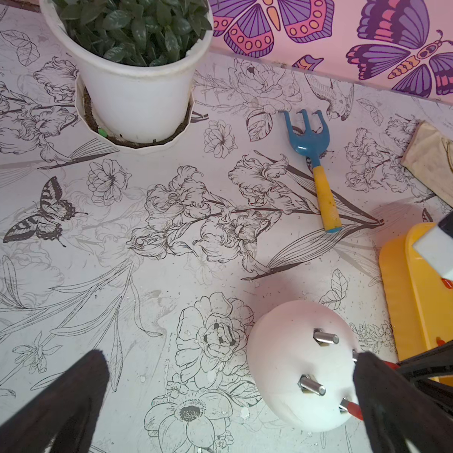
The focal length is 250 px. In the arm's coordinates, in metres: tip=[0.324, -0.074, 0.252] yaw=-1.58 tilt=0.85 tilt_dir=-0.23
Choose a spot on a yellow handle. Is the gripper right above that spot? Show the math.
Yellow handle: at (328, 210)
Spot straight below the gripper: (185, 334)
Gap right in the picture ≈ 0.207 m
Gap up in the picture ≈ 0.166 m
Picture right, in the arm's axes = (cos(yaw), sin(yaw)) = (cos(-1.58), sin(-1.58)) = (-0.009, -1.000)
Picture up, in the arm's axes = (-sin(yaw), cos(yaw)) = (1.000, -0.009)
Move = gap right × picture right + gap up × picture up = 0.207 × (-0.009, -1.000) + 0.166 × (1.000, -0.009) = (0.164, -0.208) m
Goal = tip + move = (0.324, -0.074) + (0.164, -0.208) = (0.488, -0.282) m
Distance to move = √(0.164² + (-0.208)²) = 0.265 m
Lined up (within 0.02 m)? 0.265 ≥ 0.02, so no
